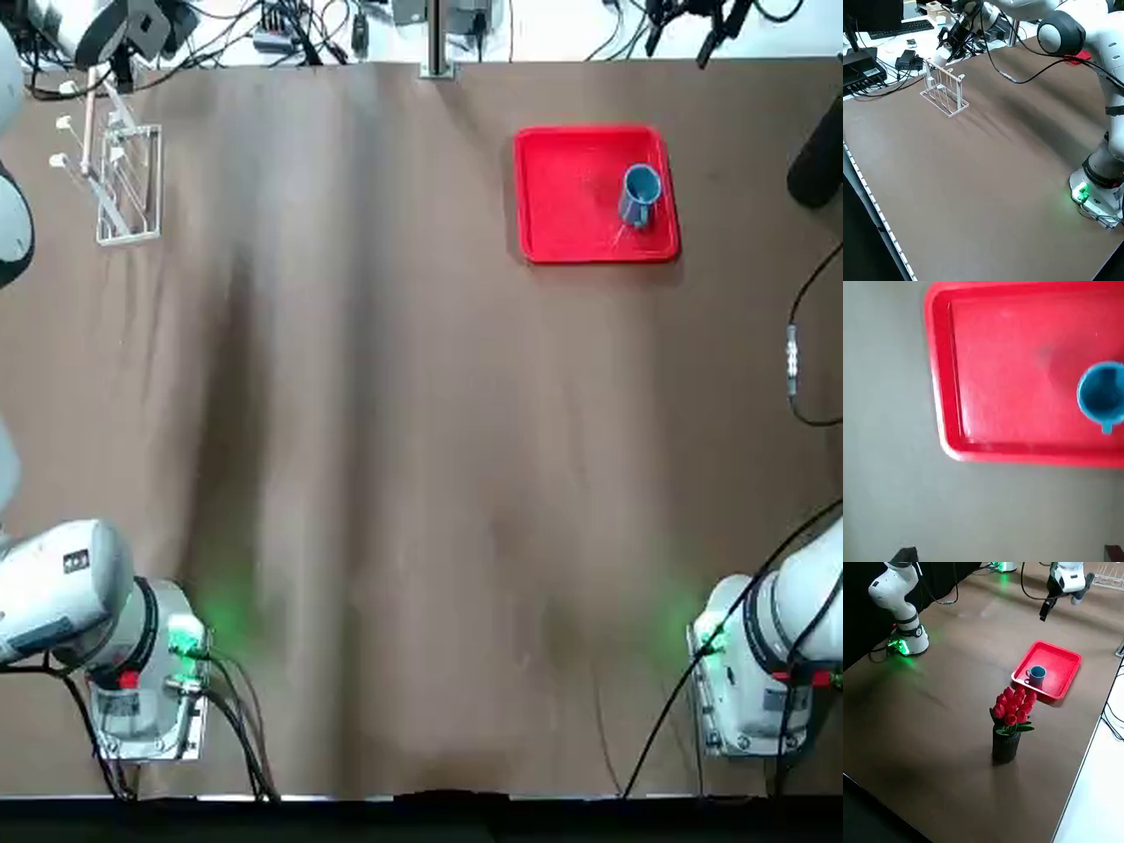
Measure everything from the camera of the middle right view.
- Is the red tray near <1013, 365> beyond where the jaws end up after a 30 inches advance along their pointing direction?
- nope
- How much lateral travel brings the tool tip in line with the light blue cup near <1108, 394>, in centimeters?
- right 11.7 centimeters
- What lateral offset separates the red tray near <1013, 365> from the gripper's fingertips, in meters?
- left 0.019 meters
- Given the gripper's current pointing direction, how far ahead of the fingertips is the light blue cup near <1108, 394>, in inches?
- 11.9 inches
